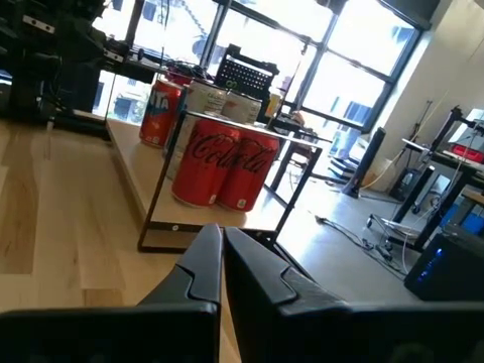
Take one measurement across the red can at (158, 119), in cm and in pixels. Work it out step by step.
True size ≈ 12.2 cm
Edges: (151, 144), (170, 81)
Apparent size = √((170 − 151)² + (144 − 81)²) = 66 px
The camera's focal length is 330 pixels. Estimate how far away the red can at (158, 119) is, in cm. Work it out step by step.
Distance = focal length × true size / apparent size = 330 × 12.2 / 66 = 61.0 cm
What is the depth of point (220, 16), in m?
3.357
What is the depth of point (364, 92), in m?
4.393
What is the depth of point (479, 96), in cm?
453.0
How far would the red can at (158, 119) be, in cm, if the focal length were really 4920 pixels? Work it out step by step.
Distance = focal length × true size / apparent size = 4920 × 12.2 / 66 = 909.5 cm
